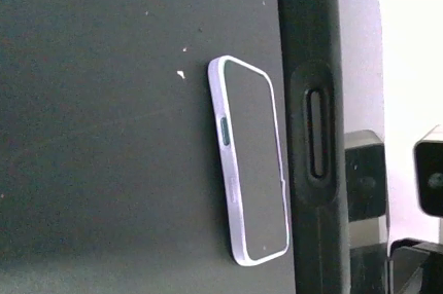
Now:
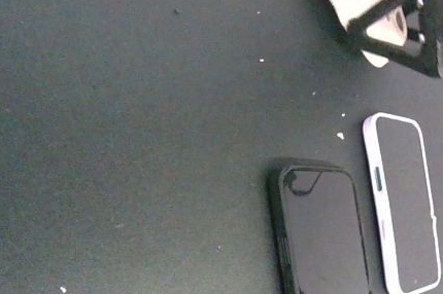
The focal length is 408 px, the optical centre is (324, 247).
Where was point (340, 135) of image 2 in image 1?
[181, 73]
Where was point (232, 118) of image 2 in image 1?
[18, 14]
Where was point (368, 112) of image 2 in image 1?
[213, 51]
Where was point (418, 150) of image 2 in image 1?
[269, 106]
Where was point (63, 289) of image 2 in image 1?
out of view
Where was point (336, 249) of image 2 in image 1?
[174, 208]
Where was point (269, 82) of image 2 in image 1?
out of view
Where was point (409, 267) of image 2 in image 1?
[257, 232]
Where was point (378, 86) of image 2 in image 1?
[226, 26]
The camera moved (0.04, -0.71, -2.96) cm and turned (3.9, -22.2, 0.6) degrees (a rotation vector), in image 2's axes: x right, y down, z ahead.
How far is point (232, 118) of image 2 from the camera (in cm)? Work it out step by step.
Match in image 1: (18, 14)
Lens distortion: small
With the camera's turn undone = (18, 14) rotated by (-3.9, 22.2, -0.6) degrees = (221, 87)
Shift in y = 87 - 118 = -31 px
Pixels from centre = 87 - 247 = -160 px
Depth = (focal length × move down - pixels from centre × move ahead) / shift = (408 × (-0.71) - (-160) × (-2.96)) / (-31) = (-289.68 - 473.6) / (-31) = -763.28 / (-31) = 24.6 cm
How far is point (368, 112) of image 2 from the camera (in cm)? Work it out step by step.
Match in image 1: (213, 51)
Lens distortion: small
With the camera's turn undone = (213, 51) rotated by (-3.9, 22.2, -0.6) degrees = (373, 90)
Shift in y = 90 - 112 = -22 px
Pixels from centre = 90 - 247 = -157 px
Depth = (focal length × move down - pixels from centre × move ahead) / shift = (408 × (-0.71) - (-157) × (-2.96)) / (-22) = (-289.68 - 464.72) / (-22) = -754.4 / (-22) = 34.3 cm
